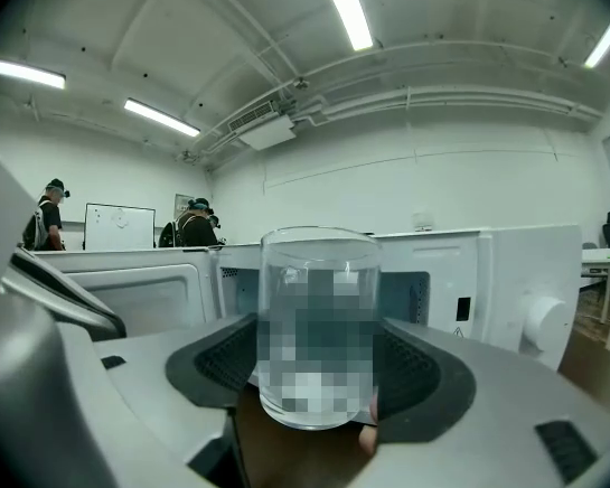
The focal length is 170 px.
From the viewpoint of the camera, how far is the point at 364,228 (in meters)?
2.218

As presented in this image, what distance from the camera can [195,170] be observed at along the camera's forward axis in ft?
11.621

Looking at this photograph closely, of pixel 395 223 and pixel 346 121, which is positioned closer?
pixel 395 223

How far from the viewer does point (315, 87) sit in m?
1.908

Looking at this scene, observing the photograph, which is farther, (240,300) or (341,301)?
(240,300)

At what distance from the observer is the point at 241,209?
11.174 ft

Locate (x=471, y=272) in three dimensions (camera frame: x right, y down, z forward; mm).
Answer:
(135, 25, 100)

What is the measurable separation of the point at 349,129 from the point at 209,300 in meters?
2.944

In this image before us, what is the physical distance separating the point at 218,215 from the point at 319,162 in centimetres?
265.9

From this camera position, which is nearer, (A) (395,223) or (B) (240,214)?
(A) (395,223)

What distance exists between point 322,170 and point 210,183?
120.27 inches

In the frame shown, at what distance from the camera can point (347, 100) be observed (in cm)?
194.9

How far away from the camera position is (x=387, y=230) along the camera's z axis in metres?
2.060

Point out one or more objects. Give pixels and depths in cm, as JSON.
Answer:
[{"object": "cup", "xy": [319, 327], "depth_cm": 6.6}]

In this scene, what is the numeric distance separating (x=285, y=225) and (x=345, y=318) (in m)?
2.830

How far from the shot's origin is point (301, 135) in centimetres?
273.2

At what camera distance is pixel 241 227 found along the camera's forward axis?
11.157ft

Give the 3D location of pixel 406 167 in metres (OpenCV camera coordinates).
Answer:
(1.360, -1.038, 1.918)
